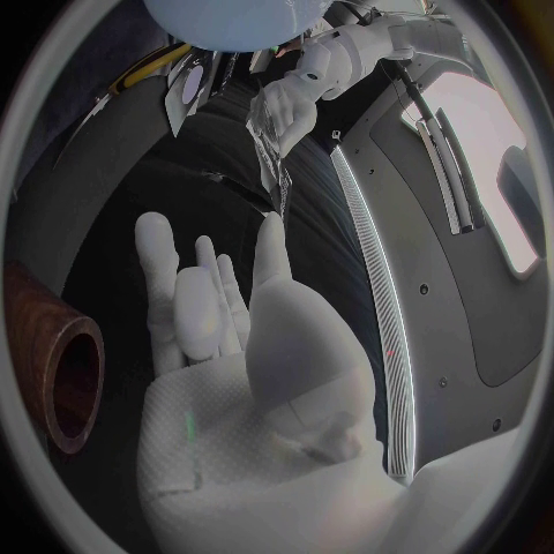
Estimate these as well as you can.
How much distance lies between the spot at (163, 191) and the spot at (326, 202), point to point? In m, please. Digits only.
1.31
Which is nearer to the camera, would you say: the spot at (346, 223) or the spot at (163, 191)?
spot at (163, 191)
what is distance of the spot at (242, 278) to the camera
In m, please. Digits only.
0.62
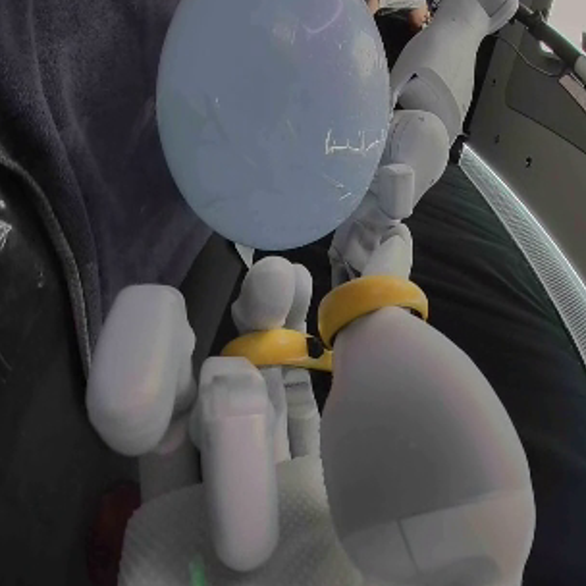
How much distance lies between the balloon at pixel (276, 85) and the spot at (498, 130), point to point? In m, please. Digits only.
2.57
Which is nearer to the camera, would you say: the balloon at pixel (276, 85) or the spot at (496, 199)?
balloon at pixel (276, 85)
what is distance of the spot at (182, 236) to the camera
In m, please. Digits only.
0.26
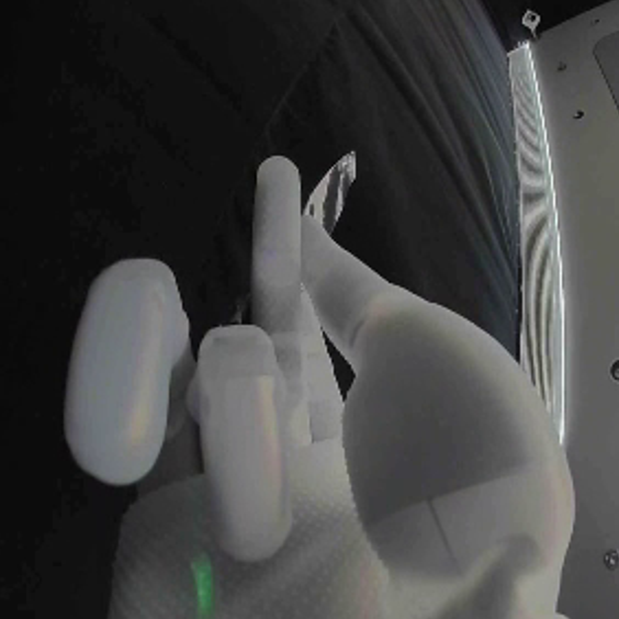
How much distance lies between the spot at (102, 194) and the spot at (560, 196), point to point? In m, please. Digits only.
1.88
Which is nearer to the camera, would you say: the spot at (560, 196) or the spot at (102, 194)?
spot at (102, 194)
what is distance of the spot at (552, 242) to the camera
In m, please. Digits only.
1.15
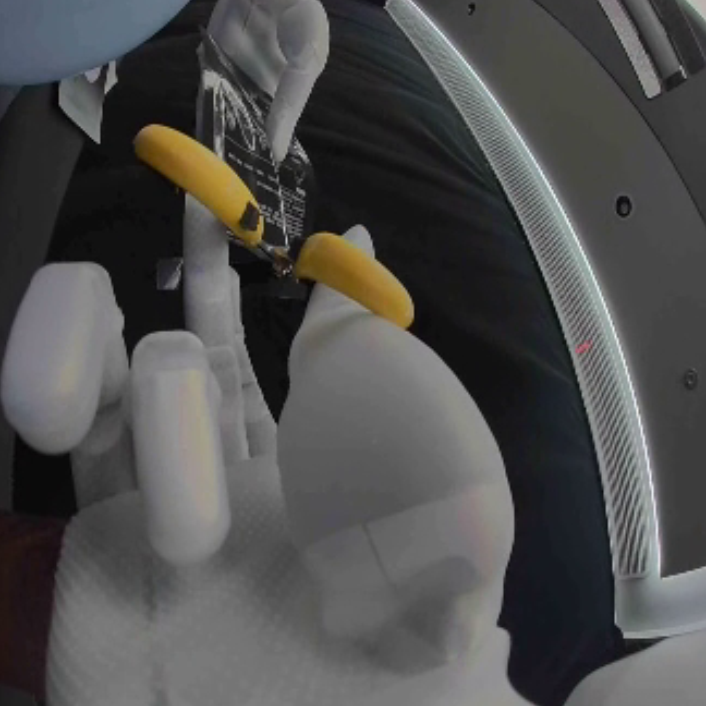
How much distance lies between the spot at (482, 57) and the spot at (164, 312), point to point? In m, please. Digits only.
1.94
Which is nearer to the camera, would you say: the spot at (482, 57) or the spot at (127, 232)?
spot at (127, 232)
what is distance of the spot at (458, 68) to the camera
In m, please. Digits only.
1.43
